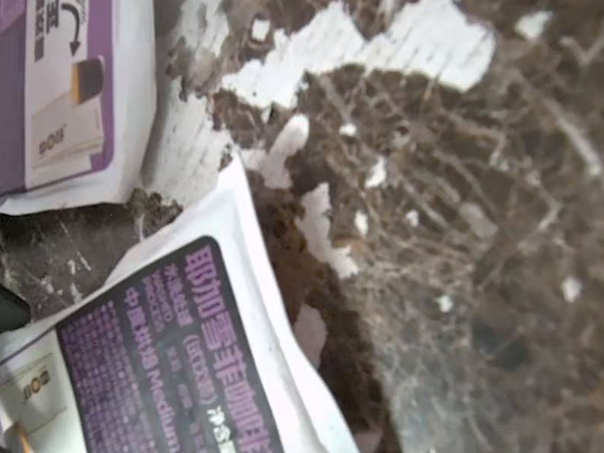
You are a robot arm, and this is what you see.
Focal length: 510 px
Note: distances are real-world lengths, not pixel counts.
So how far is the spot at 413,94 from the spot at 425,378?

Just about 4.9 centimetres.

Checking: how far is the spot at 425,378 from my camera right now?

I'd say 9.0 centimetres.

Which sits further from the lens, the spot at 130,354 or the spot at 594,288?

The spot at 130,354 sits farther back.

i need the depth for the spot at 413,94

10.1 centimetres, roughly.

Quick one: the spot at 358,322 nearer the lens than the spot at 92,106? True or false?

True

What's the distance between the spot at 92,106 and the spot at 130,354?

Best guess: 6.2 centimetres.

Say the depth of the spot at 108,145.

Looks like 13.1 centimetres.

